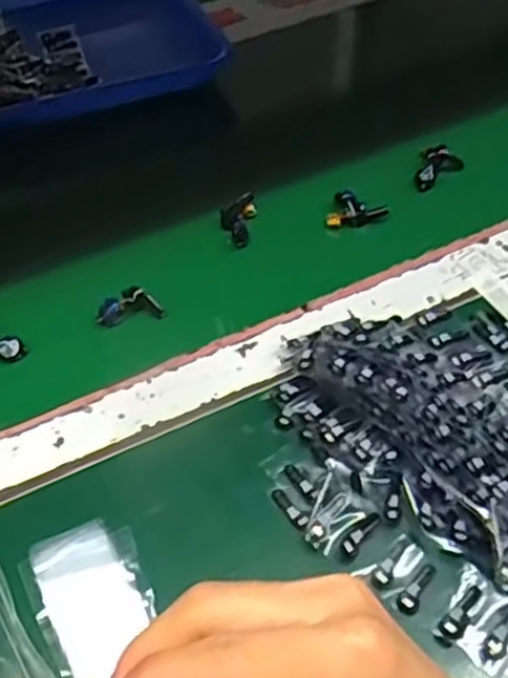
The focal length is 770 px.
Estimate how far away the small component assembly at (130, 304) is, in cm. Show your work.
Edge pixels: (95, 321), (164, 309)
Actual size ≈ 4.5 cm
Size in pixels = √((164 - 95)² + (321 - 309)²) = 70 px
Depth = focal length · actual size / size in pixels = 770 · 4.5 / 70 = 49.5 cm
